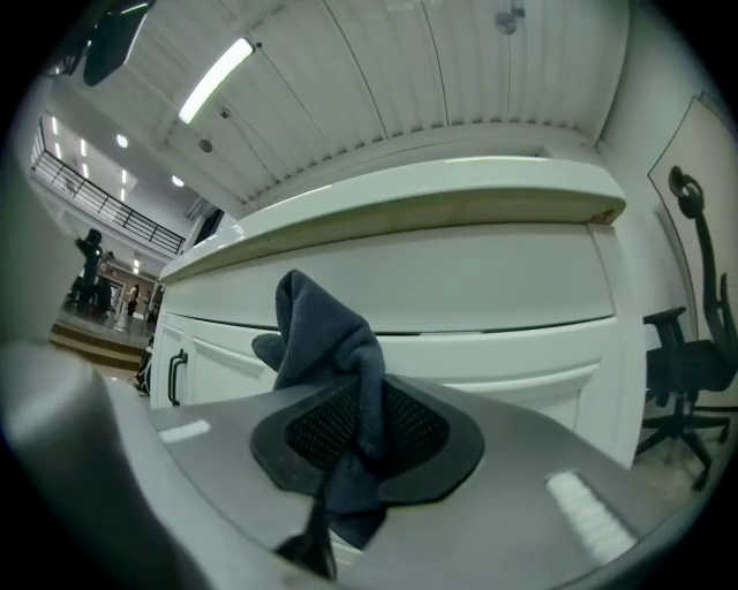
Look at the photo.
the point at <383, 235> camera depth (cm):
15.9
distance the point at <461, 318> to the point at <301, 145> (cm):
262.3
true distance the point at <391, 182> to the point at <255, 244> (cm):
16.9
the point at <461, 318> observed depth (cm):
11.7
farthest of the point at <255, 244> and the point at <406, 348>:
point at <255, 244>
